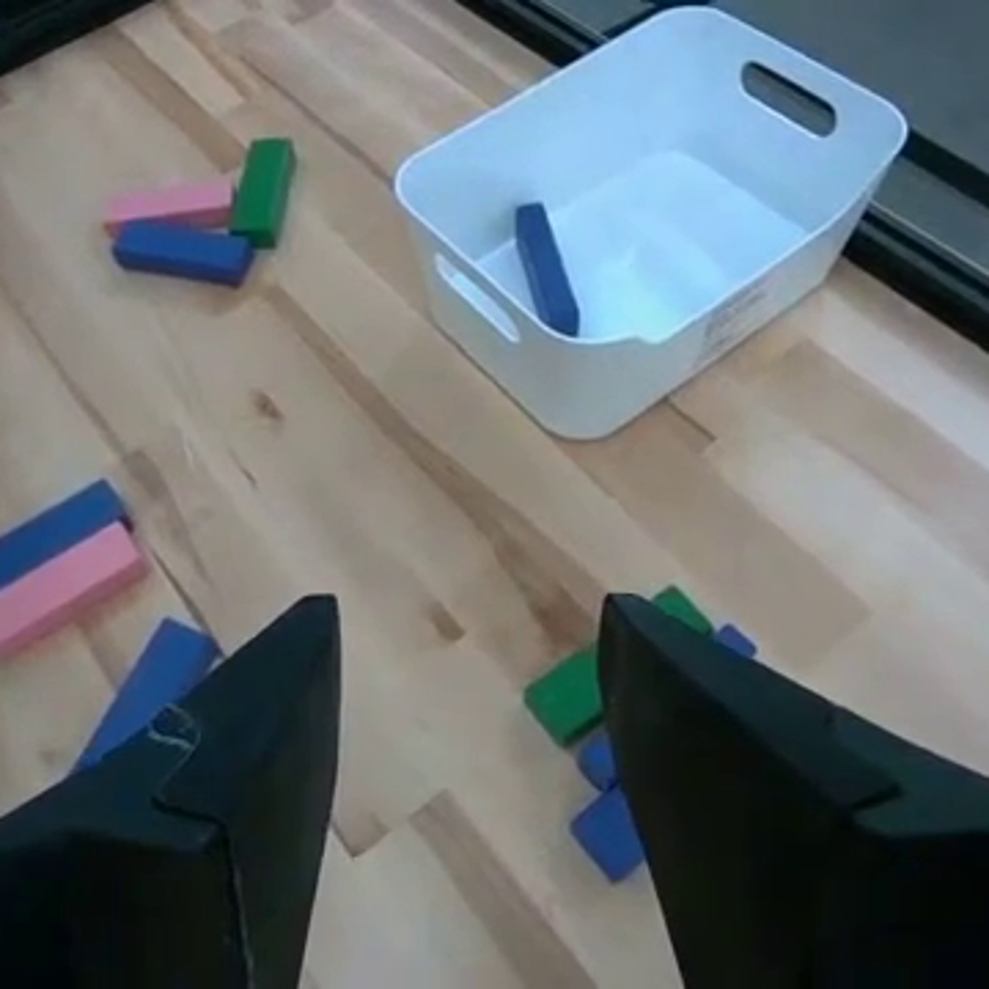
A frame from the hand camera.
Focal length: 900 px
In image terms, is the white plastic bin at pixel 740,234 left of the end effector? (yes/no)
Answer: No.
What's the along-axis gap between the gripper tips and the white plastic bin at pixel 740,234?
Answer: Around 0.378 m.
